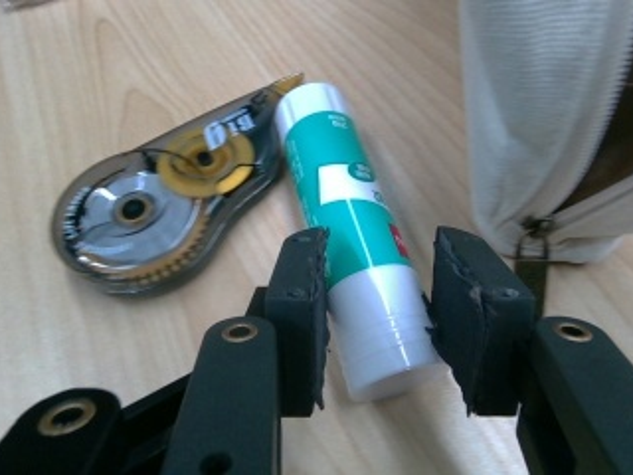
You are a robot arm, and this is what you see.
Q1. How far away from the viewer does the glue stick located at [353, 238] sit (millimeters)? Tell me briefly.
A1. The distance between the lens and the glue stick located at [353, 238] is 97 millimeters.

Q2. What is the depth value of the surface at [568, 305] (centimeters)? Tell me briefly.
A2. The camera is separated from the surface at [568, 305] by 11.9 centimeters.

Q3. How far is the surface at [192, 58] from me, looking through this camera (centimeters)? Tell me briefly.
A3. The estimated depth of the surface at [192, 58] from the camera is 19.2 centimeters.

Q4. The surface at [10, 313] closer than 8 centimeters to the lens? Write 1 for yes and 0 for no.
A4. 0

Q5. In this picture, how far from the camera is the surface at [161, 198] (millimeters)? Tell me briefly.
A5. The camera is separated from the surface at [161, 198] by 135 millimeters.

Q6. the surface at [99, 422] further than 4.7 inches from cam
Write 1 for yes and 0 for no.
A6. 0

